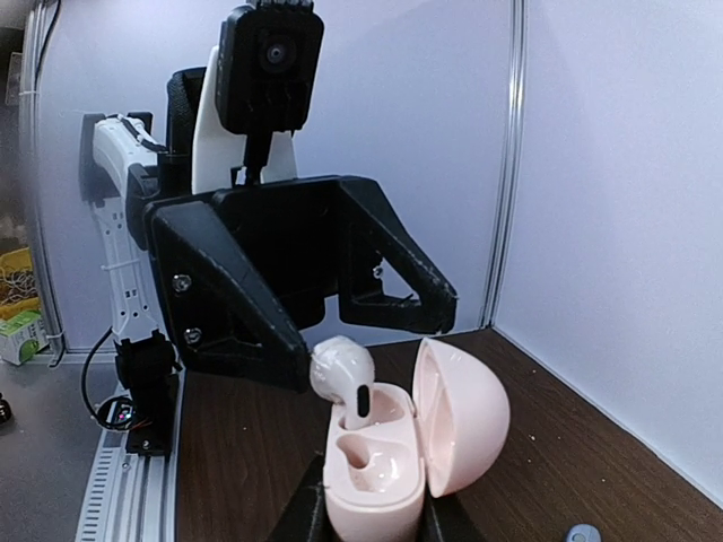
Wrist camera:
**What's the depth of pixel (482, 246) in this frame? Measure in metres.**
0.899 m

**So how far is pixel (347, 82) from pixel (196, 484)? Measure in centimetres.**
70.9 cm

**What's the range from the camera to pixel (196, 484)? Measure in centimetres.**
40.7 cm

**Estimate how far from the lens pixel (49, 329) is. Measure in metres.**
0.592 m

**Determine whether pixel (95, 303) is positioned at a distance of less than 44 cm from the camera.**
No

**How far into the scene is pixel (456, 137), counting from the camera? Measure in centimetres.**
78.3 cm

